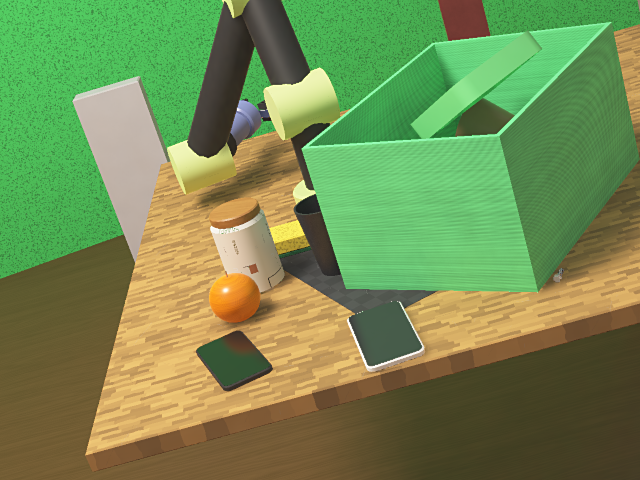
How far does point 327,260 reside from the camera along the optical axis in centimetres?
180.4

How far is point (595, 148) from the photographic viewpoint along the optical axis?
174.2 centimetres

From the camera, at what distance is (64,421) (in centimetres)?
335.0

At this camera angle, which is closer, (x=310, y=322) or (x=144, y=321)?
(x=310, y=322)

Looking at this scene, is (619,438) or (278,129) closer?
(278,129)

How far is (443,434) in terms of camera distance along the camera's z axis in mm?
2763

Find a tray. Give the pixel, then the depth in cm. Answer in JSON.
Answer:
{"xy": [476, 85], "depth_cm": 167.6}

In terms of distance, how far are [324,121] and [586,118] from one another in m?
0.47

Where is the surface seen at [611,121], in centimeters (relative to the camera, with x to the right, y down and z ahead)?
(42.2, -17.1, 179.0)

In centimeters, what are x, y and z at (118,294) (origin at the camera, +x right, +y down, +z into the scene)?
(-66.0, 17.9, 405.1)

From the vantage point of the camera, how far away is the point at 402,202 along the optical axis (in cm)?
163.5

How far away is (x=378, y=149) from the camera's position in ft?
5.29

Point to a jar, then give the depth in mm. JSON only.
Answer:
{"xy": [246, 242], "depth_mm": 1795}

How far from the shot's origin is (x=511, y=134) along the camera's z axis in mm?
1533

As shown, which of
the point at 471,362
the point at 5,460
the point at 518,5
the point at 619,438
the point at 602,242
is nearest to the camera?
the point at 471,362

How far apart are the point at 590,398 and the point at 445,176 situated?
129.9cm

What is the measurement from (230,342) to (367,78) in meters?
2.98

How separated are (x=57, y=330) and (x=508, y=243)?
260.0 centimetres

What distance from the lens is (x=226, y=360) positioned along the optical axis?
5.427ft
